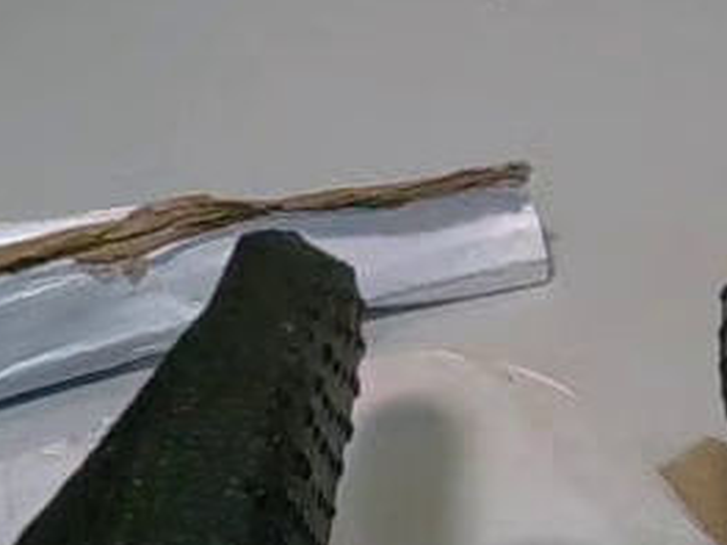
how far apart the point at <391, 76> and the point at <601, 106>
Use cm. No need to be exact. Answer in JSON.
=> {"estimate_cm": 4}
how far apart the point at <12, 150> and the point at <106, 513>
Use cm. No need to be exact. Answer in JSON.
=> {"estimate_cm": 18}
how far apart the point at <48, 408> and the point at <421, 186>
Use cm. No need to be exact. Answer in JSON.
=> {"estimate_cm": 6}
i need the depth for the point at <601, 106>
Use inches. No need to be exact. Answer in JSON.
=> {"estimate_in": 8}
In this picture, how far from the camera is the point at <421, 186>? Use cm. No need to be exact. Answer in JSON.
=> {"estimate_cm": 17}
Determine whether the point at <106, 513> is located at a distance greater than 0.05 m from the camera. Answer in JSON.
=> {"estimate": true}
